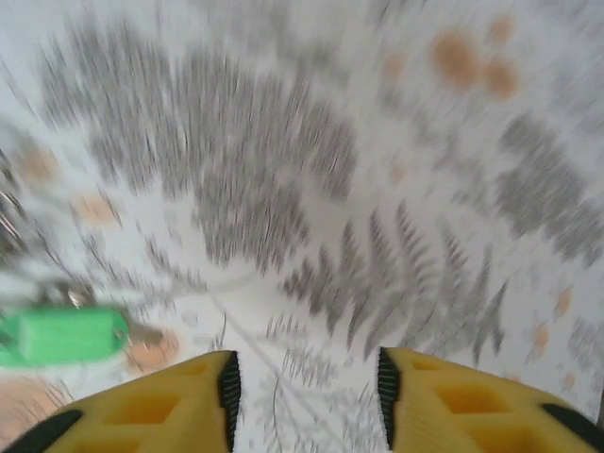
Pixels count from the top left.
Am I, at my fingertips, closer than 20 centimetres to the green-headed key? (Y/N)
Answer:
Y
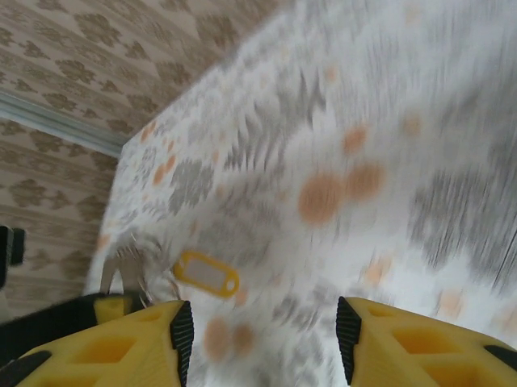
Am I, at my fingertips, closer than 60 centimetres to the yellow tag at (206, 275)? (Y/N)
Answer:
Y
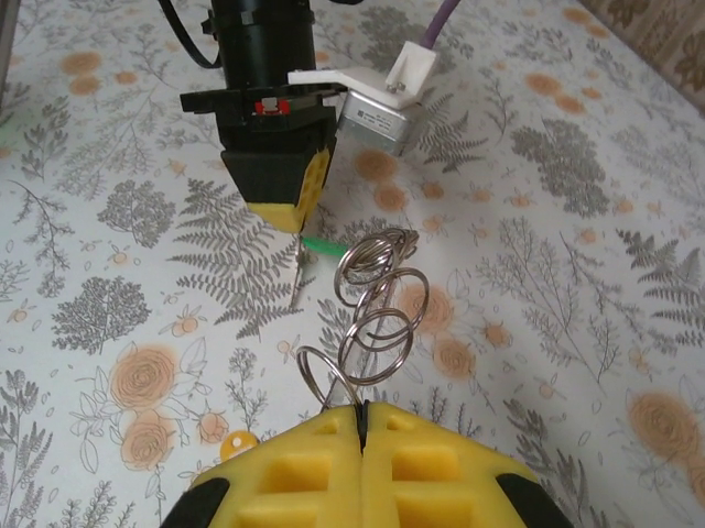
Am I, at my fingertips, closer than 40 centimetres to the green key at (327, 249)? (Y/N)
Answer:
Y
